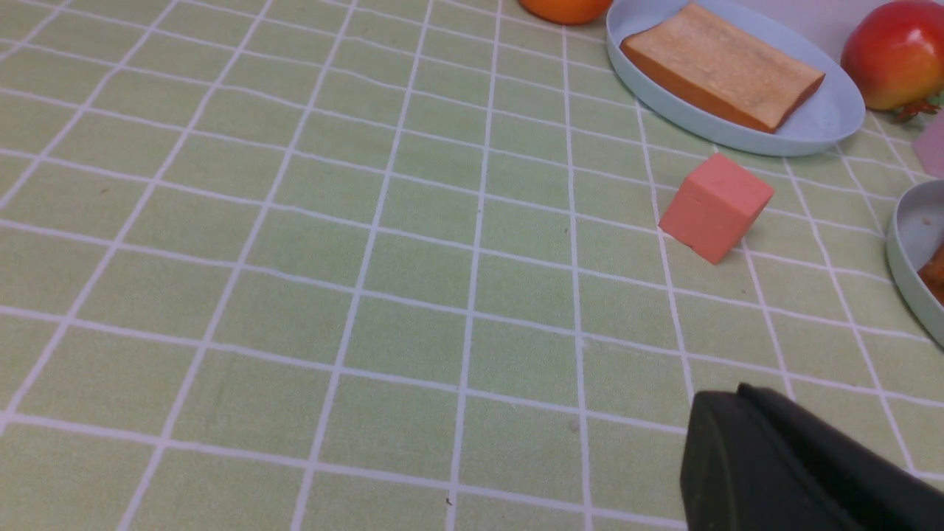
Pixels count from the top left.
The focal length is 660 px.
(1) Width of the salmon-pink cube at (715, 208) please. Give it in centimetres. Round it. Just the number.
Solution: 4
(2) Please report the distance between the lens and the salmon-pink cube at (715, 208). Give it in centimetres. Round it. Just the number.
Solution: 32
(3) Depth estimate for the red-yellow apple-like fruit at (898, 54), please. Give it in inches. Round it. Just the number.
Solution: 18
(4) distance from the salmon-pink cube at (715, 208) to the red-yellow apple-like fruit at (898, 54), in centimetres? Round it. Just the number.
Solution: 25
